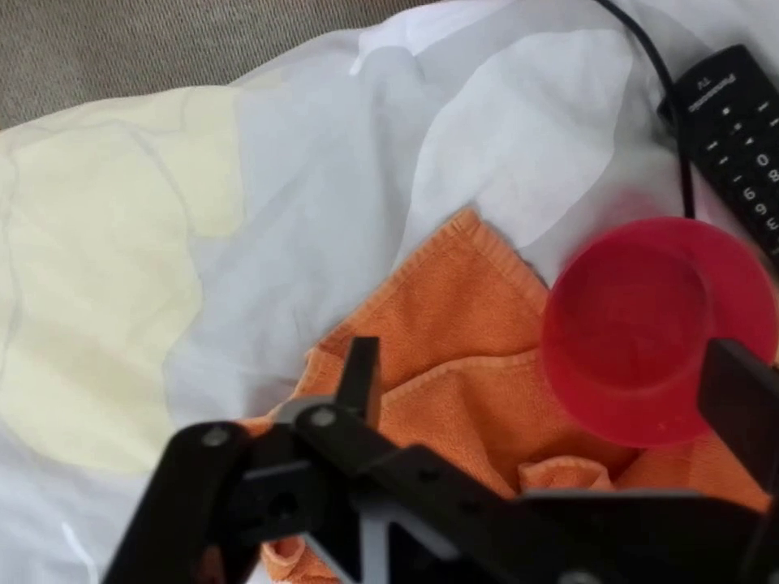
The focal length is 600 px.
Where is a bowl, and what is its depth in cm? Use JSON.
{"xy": [660, 325], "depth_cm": 34.0}
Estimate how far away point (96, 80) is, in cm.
96.0
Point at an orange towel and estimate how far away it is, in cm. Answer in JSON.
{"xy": [475, 389], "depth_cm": 34.6}
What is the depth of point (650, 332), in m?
0.341
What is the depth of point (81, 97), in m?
0.967
